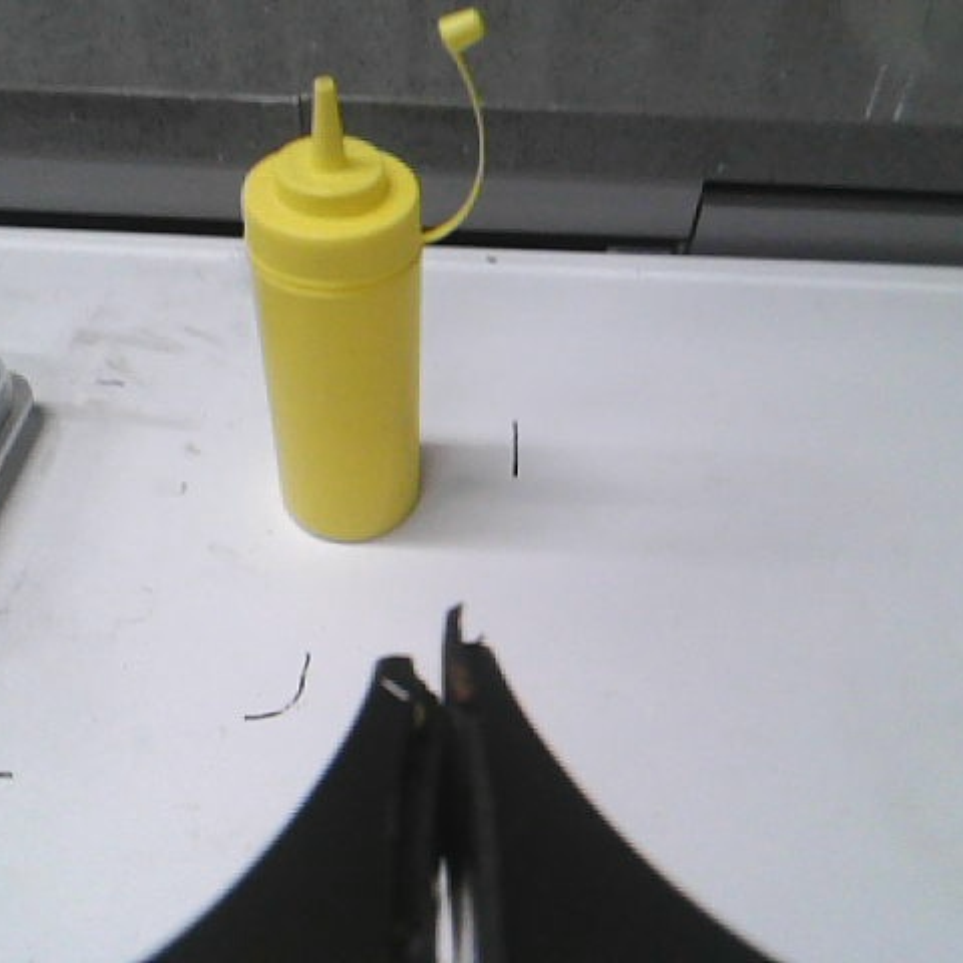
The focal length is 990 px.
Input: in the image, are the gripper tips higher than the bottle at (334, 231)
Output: No.
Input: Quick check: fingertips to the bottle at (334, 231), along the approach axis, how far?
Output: Roughly 8.9 inches.
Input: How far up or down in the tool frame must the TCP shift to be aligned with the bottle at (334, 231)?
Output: Up 1.1 inches.
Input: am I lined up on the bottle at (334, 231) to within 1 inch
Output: No.
